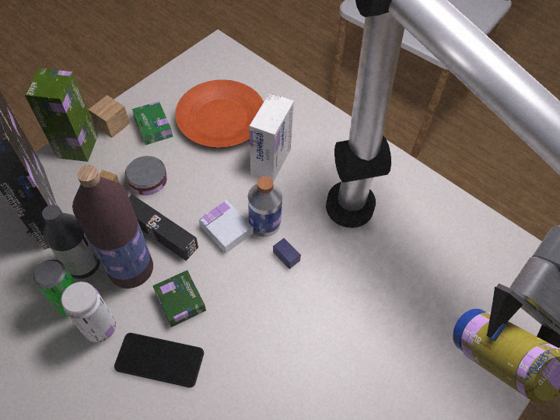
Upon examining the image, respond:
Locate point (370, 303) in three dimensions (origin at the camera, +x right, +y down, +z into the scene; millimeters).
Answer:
(172, 178, 1028)

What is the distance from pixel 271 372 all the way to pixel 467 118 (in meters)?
1.542

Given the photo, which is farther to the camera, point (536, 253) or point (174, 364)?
point (174, 364)

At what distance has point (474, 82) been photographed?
2.199 feet

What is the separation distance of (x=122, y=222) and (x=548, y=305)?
0.612 m

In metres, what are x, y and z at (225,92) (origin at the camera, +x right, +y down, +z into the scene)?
(-0.132, -0.281, 1.300)

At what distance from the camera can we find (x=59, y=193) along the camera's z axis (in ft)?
3.750

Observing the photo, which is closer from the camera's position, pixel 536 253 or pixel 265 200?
pixel 536 253

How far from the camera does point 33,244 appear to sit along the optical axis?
42.33 inches

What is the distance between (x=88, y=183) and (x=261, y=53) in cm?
165.0

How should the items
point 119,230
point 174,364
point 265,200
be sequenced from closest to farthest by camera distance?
point 119,230 < point 174,364 < point 265,200

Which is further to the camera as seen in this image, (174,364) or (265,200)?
(265,200)

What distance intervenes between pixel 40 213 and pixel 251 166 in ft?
1.406

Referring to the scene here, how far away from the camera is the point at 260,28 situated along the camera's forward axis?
2388mm

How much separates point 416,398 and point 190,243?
498 millimetres

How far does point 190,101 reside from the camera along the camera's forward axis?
1275mm

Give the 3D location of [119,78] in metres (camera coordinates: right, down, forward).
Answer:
(-0.654, -0.537, 2.200)

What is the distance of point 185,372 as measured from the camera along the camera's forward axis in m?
0.939

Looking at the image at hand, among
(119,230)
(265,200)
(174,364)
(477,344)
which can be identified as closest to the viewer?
(477,344)

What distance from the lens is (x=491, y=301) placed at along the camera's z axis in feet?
3.405

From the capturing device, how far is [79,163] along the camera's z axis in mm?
1187

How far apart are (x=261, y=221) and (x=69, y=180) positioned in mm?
441

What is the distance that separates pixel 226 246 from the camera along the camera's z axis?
1055mm
